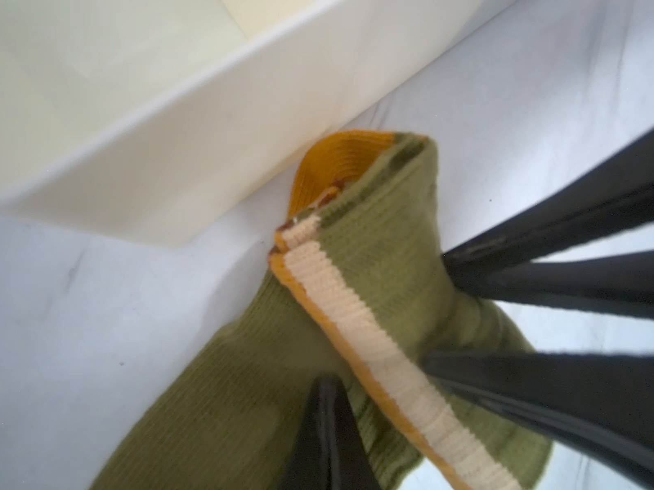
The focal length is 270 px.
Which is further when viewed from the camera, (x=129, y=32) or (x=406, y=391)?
(x=129, y=32)

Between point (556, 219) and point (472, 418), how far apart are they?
0.171ft

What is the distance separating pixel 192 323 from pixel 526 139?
0.174 metres

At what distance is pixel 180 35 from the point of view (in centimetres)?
10.2

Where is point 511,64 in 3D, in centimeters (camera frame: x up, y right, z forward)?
(8.9, 9.8, 14.3)

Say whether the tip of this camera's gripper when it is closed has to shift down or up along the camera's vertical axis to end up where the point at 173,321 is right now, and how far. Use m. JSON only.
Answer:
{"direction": "up", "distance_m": 0.024}

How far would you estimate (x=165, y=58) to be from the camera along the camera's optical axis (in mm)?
100

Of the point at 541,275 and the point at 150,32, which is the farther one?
the point at 150,32

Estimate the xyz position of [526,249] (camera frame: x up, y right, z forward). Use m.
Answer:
(-0.001, 0.047, 0.064)

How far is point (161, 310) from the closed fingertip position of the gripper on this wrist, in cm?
6.3

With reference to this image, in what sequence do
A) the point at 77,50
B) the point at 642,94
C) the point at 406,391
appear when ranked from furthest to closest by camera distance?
the point at 642,94 > the point at 77,50 > the point at 406,391

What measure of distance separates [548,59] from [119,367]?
9.46 inches

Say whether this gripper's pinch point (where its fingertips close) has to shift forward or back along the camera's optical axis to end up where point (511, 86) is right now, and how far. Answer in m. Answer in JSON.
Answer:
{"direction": "forward", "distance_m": 0.046}

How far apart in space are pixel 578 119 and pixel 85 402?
25.2 cm

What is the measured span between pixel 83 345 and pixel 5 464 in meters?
0.035

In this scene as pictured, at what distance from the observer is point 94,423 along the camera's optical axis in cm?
8.9

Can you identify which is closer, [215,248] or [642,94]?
[215,248]

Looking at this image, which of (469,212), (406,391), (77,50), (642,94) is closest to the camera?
(406,391)

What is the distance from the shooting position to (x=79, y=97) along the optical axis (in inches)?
3.67

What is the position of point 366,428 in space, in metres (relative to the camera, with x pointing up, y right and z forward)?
(-0.059, 0.014, 0.097)

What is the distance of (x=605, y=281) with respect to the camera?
0.069 meters

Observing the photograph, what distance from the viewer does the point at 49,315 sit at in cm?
8.8

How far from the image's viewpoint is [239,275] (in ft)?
0.335

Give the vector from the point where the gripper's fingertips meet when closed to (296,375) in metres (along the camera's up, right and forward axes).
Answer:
(0.007, -0.010, 0.001)

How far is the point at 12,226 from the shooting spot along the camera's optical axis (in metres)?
0.087

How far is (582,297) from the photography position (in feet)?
0.234
